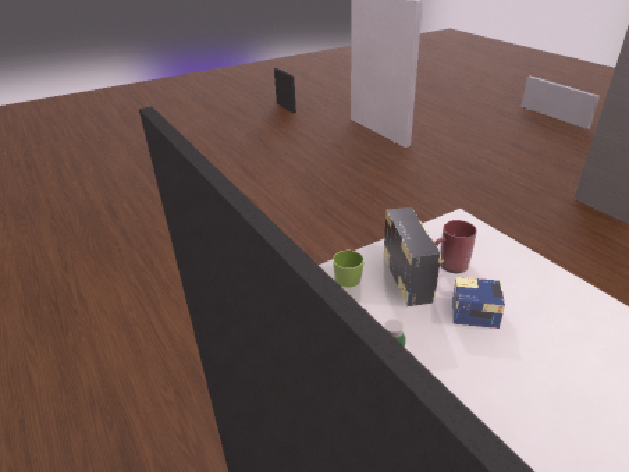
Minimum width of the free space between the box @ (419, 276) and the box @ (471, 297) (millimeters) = 35
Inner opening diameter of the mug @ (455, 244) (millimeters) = 66
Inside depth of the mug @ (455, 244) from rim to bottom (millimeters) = 86
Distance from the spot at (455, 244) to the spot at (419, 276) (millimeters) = 136
